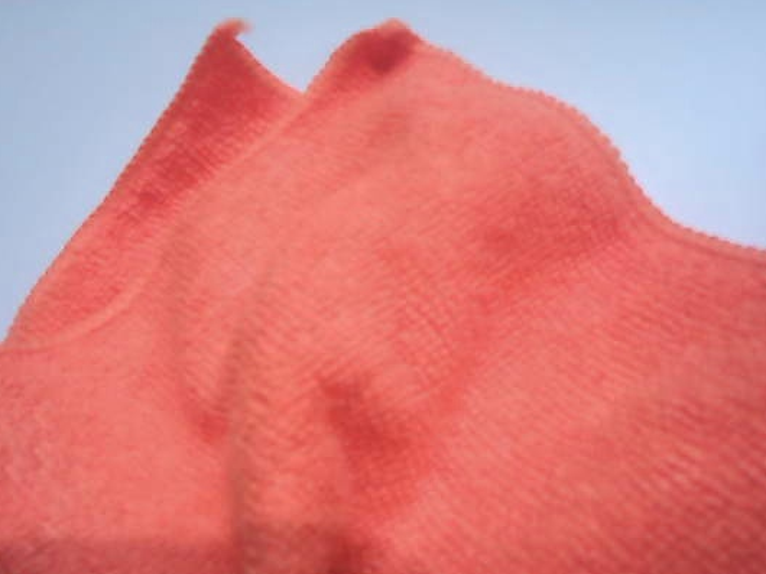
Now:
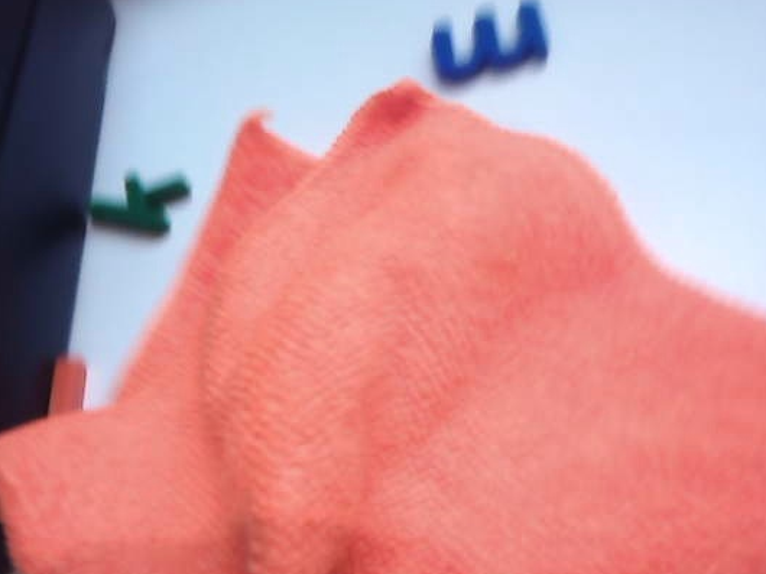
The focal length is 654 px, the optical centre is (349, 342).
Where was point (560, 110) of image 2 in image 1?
out of view
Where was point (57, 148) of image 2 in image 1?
out of view
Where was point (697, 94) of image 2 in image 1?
out of view
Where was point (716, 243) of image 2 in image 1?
out of view
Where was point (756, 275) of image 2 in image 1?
out of view
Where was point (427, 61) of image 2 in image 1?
out of view
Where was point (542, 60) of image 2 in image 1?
out of view
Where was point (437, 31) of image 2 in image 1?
out of view
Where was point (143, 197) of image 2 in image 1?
out of view
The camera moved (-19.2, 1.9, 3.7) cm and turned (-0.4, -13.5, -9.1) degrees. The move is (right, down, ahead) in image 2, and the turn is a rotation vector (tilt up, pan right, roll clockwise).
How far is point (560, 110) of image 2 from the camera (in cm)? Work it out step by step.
In image 1: out of view, so can't triangulate
Depth by eye ≈ 18.0 cm
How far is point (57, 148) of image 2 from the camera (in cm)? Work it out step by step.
In image 1: out of view, so can't triangulate
Depth by eye ≈ 20.8 cm
